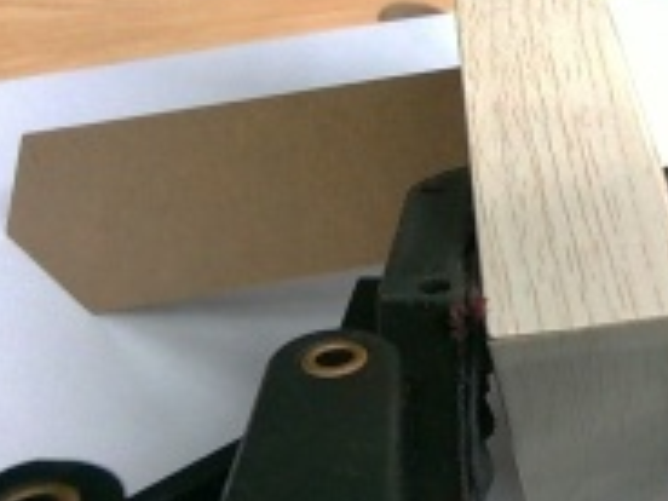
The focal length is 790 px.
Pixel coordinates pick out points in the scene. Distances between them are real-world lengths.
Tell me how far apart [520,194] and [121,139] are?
0.212 m

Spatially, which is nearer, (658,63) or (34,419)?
(34,419)

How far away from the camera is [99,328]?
27.9 centimetres

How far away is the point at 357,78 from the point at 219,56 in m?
0.065

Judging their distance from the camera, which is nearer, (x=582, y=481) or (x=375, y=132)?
(x=582, y=481)

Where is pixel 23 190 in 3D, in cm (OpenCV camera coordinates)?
(-10.3, -2.1, 29.2)

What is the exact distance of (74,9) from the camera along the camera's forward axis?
41.6cm

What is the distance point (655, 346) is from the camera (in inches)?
2.90

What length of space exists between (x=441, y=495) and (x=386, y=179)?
0.169 m

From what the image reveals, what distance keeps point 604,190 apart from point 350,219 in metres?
0.169

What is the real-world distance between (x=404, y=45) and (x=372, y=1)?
0.212 feet

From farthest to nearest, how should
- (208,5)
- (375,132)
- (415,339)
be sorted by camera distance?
(208,5), (375,132), (415,339)

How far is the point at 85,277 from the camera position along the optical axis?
0.933 ft

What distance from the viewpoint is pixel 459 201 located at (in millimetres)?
98

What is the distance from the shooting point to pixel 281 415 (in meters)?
0.067

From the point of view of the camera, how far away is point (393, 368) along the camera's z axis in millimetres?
71

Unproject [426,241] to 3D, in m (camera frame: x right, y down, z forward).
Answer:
(0.011, -0.001, 0.089)

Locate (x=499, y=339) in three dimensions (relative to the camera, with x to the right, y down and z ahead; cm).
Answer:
(1.6, 0.8, 7.4)

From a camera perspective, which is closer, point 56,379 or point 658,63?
point 56,379

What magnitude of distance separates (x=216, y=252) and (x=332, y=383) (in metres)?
0.200

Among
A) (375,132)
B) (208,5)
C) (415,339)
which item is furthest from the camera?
(208,5)

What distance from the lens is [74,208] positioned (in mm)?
284

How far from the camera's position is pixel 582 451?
0.087 meters
